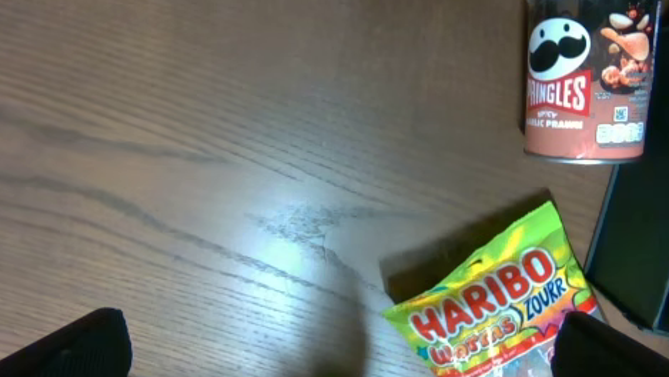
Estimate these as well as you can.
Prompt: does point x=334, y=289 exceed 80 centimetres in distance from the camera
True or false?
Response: false

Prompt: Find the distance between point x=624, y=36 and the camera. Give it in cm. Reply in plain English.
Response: Point x=624, y=36 is at a depth of 24.1 centimetres.

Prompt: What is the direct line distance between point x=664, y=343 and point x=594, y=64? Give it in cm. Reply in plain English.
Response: In the real scene, point x=664, y=343 and point x=594, y=64 are separated by 23.9 centimetres, point to point.

